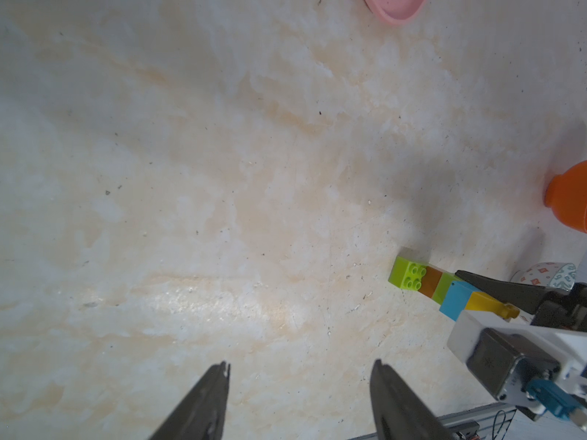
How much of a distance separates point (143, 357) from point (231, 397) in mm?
95

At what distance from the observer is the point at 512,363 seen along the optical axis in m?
0.132

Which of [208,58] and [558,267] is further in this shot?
[558,267]

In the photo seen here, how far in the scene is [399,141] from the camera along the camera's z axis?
9.97 inches

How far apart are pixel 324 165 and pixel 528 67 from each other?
30.7 cm

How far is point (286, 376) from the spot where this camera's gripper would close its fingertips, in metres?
0.196

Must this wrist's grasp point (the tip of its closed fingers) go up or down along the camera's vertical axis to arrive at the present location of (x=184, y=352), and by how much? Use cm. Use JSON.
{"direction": "down", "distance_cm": 5.1}

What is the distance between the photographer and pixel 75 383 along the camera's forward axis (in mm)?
175

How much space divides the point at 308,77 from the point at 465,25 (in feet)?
0.614

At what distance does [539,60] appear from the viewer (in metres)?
0.320

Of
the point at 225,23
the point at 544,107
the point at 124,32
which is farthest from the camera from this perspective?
the point at 544,107

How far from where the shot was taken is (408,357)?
1.149 feet

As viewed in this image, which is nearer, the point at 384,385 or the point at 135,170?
the point at 384,385

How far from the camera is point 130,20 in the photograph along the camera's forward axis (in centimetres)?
14.7

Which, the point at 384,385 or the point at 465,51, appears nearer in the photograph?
the point at 384,385

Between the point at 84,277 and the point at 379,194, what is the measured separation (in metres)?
0.255

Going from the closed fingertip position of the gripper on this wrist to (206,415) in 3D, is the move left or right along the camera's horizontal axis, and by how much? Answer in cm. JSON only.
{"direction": "left", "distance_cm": 2.5}

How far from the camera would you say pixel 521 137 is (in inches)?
13.50

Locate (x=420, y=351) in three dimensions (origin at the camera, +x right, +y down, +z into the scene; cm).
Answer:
(18.8, 18.2, 35.9)

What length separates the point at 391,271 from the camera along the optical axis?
0.291 metres

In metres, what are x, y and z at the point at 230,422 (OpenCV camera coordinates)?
(-0.064, 0.193, 0.241)

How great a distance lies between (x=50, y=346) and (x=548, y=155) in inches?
24.59

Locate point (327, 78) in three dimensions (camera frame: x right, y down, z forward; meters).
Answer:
(0.028, -0.108, 0.206)

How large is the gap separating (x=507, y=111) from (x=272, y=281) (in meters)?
0.352

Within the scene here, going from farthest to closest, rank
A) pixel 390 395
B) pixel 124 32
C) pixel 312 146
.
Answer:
pixel 312 146 → pixel 124 32 → pixel 390 395

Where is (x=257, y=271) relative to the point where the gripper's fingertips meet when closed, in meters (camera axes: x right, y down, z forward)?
(-0.031, -0.011, 0.125)

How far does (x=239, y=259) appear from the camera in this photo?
0.682 ft
